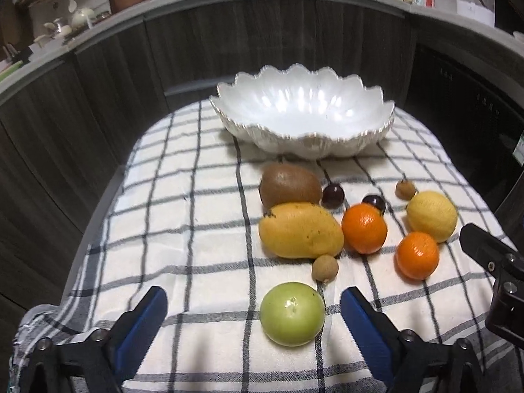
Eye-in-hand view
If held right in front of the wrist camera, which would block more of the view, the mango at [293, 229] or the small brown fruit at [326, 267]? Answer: the mango
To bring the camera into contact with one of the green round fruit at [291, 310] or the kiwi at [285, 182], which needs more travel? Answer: the kiwi
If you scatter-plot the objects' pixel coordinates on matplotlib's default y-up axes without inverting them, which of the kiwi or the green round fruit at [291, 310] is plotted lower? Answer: the kiwi
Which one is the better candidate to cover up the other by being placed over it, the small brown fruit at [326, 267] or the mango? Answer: the mango
